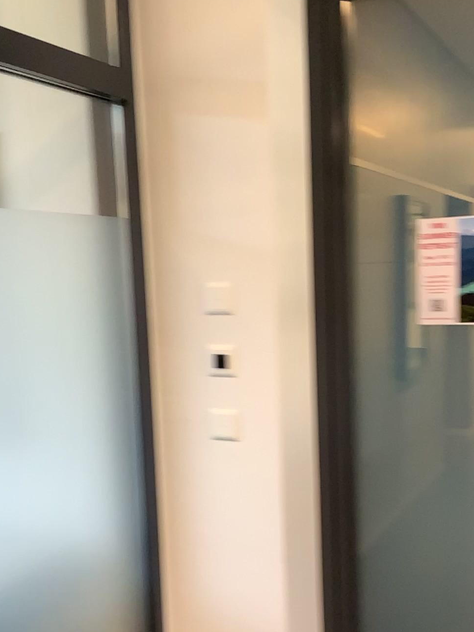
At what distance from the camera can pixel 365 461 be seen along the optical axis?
448 cm

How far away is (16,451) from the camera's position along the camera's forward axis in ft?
6.29

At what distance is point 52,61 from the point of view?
2007mm

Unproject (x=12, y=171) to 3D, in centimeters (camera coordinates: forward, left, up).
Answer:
(246, 69, 44)

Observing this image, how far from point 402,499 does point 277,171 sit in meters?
3.21

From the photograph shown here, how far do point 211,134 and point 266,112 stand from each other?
159 mm

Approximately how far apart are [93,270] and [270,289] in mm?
511

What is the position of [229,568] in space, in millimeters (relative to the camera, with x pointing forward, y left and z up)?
(2223, 22, -728)

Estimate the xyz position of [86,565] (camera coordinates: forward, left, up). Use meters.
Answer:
(2.23, 0.43, -0.72)

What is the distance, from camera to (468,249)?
2135mm

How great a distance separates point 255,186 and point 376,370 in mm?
2723

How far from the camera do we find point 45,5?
2.34m

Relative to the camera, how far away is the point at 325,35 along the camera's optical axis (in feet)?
7.44

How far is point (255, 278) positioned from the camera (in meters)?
2.13

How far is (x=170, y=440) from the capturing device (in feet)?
7.50

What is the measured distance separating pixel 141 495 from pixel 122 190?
90 cm

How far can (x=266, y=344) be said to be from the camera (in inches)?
84.4

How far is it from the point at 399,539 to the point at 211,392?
257 cm
